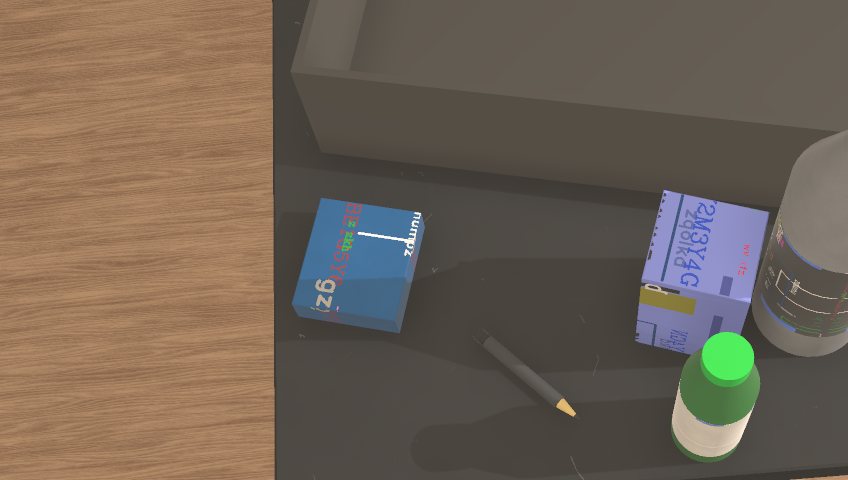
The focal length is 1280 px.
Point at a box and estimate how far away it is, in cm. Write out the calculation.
Location: (698, 271)
Edge pixels: (645, 265), (752, 288)
Size in the image = sqrt((752 - 645)**2 + (288 - 265)**2) = 109 px
Actual size ~ 6.8 cm
Depth = focal length * actual size / size in the image = 1280 * 6.8 / 109 = 79.9 cm
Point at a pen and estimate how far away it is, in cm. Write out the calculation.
Location: (523, 372)
Edge pixels: (476, 332), (579, 418)
Size in the image = sqrt((579 - 476)**2 + (418 - 332)**2) = 134 px
Actual size ~ 9.7 cm
Depth = focal length * actual size / size in the image = 1280 * 9.7 / 134 = 92.7 cm
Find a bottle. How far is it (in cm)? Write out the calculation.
Location: (715, 398)
Edge pixels: (679, 385), (752, 409)
Size in the image = sqrt((752 - 679)**2 + (409 - 385)**2) = 77 px
Actual size ~ 4.6 cm
Depth = focal length * actual size / size in the image = 1280 * 4.6 / 77 = 76.5 cm
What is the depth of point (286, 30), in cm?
106.9
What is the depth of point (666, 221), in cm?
82.8
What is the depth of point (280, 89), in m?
1.04
